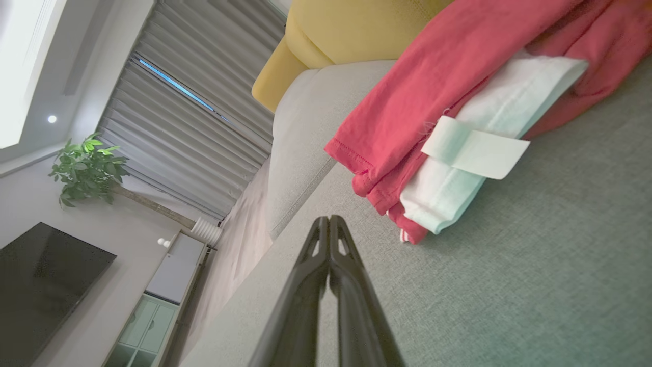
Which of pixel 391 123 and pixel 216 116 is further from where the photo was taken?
pixel 216 116

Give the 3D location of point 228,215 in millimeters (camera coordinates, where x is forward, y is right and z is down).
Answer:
(3765, -1470, 177)

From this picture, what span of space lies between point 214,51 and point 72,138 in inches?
86.68

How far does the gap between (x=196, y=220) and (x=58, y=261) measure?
5.018 feet

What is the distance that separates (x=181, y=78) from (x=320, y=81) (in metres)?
2.918

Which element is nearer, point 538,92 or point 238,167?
point 538,92

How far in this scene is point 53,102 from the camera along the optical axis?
264.0 centimetres

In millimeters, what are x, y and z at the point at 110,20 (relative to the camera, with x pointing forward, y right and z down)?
(2673, -2438, -2071)

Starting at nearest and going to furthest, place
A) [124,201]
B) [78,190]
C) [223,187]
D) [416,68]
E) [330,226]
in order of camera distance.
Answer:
[330,226] < [416,68] < [78,190] < [124,201] < [223,187]

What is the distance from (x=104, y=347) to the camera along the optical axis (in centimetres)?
186.7

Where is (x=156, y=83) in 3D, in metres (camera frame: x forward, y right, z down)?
(3.108, -2.161, -1.524)

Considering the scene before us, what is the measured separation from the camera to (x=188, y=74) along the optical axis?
10.270 feet

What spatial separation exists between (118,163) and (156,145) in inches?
29.73

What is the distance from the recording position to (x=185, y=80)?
10.350ft

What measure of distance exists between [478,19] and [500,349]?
8.70 inches

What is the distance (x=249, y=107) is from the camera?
3409mm

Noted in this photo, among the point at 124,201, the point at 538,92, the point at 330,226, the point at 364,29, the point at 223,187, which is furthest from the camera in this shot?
the point at 223,187

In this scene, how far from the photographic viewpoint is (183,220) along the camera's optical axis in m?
3.255

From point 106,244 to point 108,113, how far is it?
1807 mm

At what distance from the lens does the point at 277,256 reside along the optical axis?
38.3 centimetres

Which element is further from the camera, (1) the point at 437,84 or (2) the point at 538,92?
(1) the point at 437,84

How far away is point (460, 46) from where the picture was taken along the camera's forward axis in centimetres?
18.3

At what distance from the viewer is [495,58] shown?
151mm
